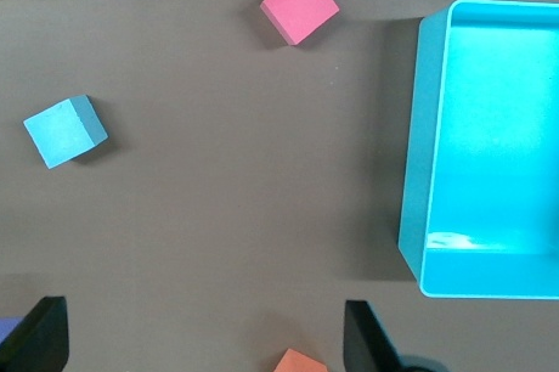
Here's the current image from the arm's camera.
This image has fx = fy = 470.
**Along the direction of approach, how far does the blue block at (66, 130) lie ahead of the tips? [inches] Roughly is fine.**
14 in.

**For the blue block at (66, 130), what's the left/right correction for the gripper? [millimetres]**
180 mm to the left.

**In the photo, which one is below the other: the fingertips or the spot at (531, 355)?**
The spot at (531, 355).

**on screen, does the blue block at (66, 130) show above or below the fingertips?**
Above.

